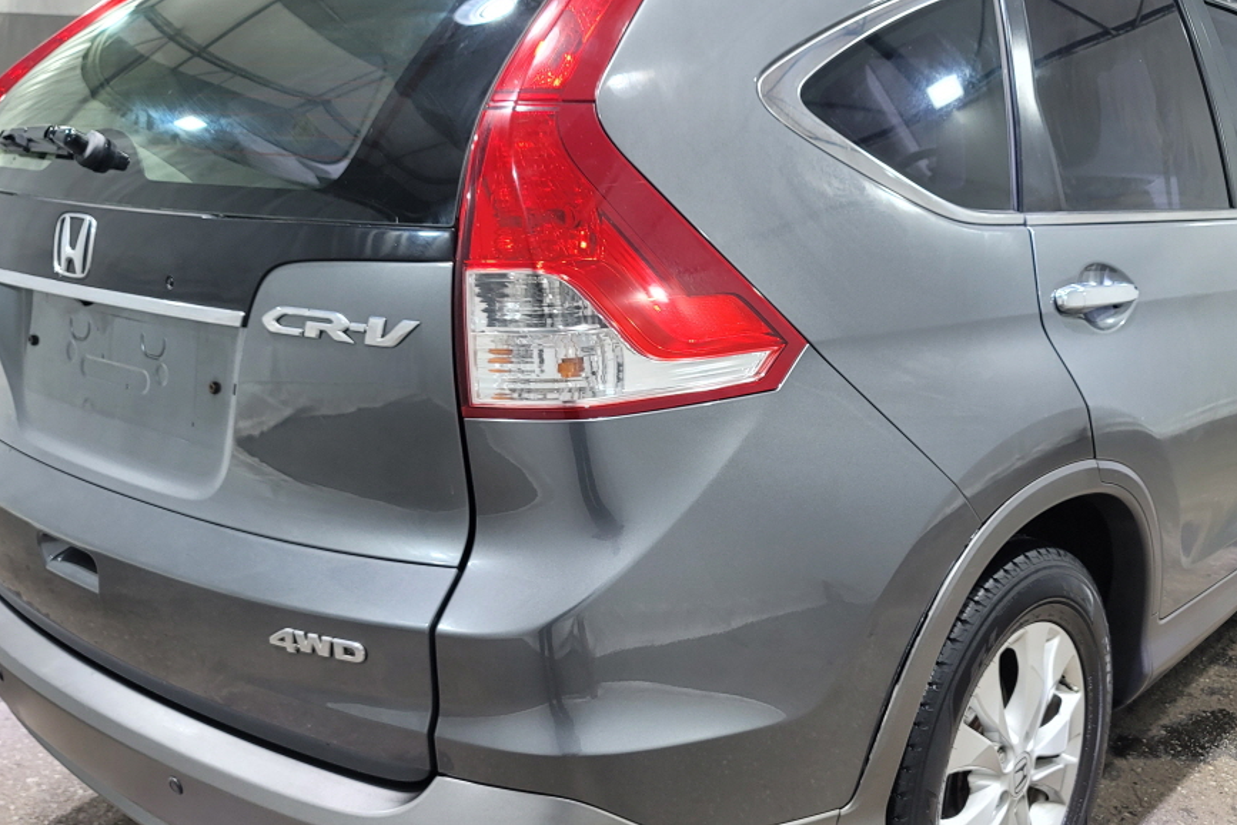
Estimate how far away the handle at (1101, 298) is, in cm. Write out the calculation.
Edges: (1052, 299), (1138, 295)
Physical span ≈ 12.0 cm
Apparent span = √((1138 - 1052)² + (299 - 295)²) = 86 px
Focal length ≈ 1240 px
Depth = focal length × physical span / apparent span = 1240 × 12.0 / 86 = 173.0 cm
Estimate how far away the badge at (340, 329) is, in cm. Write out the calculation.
Edges: (261, 318), (409, 335)
Physical span ≈ 15.3 cm
Apparent span = √((409 - 261)² + (335 - 318)²) = 149 px
Depth = focal length × physical span / apparent span = 1240 × 15.3 / 149 = 127.3 cm
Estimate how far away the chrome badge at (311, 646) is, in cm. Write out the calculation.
Edges: (269, 637), (366, 653)
Physical span ≈ 10.4 cm
Apparent span = √((366 - 269)² + (653 - 637)²) = 98 px
Depth = focal length × physical span / apparent span = 1240 × 10.4 / 98 = 131.6 cm
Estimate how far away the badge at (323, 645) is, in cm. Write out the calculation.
Edges: (269, 638), (367, 654)
Physical span ≈ 10.5 cm
Apparent span = √((367 - 269)² + (654 - 638)²) = 99 px
Depth = focal length × physical span / apparent span = 1240 × 10.5 / 99 = 131.5 cm
